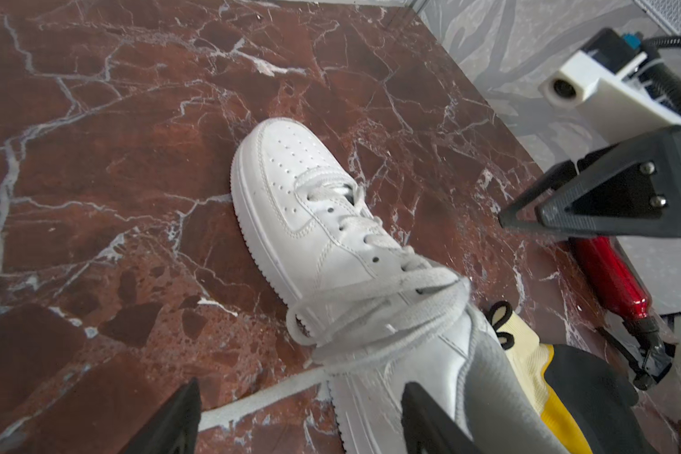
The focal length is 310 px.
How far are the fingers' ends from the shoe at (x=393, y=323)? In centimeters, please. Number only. 6.8
